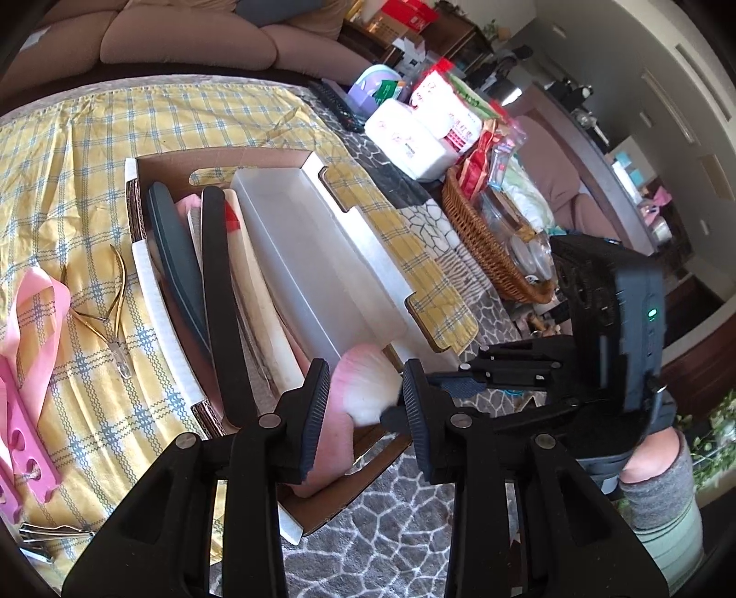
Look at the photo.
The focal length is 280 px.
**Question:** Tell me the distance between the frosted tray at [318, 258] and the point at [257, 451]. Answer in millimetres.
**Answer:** 159

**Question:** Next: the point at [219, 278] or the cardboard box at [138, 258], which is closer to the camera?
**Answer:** cardboard box at [138, 258]

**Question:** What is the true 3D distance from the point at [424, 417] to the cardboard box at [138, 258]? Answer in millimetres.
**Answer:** 146

